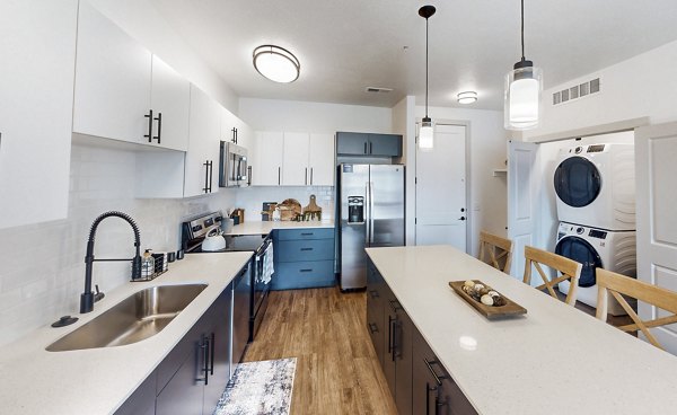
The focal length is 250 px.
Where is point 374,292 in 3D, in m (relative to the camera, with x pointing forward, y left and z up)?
(2.01, -0.29, -0.69)

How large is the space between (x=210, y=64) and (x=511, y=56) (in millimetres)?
3098

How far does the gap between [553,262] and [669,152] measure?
163 cm

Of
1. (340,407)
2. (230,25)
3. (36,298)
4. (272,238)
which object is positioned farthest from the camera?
(272,238)

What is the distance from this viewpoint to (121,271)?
5.00 feet

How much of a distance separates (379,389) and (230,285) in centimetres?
129

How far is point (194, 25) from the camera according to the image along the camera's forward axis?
2018mm

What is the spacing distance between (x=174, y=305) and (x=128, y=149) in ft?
3.26

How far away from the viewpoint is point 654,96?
225 cm

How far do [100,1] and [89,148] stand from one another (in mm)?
794

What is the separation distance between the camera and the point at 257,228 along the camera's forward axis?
3291 mm

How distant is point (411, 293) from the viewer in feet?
4.45

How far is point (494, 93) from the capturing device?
10.9 feet

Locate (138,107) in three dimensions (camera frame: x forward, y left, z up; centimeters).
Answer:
(122, 99, 49)

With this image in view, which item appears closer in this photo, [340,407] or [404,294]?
[404,294]

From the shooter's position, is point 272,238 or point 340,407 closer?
point 340,407

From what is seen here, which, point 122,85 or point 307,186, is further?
point 307,186

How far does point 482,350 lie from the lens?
35.0 inches

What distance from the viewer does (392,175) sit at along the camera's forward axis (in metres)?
3.40

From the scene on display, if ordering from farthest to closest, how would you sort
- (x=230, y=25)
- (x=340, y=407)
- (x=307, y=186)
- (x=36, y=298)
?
(x=307, y=186)
(x=230, y=25)
(x=340, y=407)
(x=36, y=298)

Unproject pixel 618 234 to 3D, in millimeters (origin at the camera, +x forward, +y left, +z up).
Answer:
(2777, -3153, -298)

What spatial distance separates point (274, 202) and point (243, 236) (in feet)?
3.65

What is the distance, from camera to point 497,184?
405 cm
